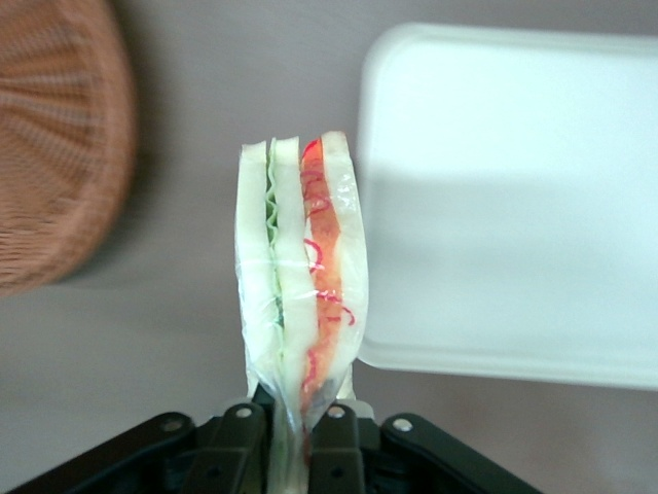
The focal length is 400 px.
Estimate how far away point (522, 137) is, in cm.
28.7
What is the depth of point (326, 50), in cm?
27.2
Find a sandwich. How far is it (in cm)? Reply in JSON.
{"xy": [299, 278], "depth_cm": 12.7}
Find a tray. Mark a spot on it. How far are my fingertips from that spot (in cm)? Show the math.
Where the fingertips would meet: pixel (302, 380), depth ≈ 16.3 cm
Tray: pixel (514, 197), depth ≈ 30.2 cm
Ahead = object depth - fingertip depth = 30.2 - 16.3 = 13.9 cm
Right of the fingertips ≈ 15.1 cm
Down from the fingertips ≈ -9.4 cm
Distance = sqrt(ahead^2 + right^2 + down^2) = sqrt(13.9^2 + 15.1^2 + (-9.4)^2) = 22.6 cm
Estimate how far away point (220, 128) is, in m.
0.291
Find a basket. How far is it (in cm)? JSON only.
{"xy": [56, 135], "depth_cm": 28.7}
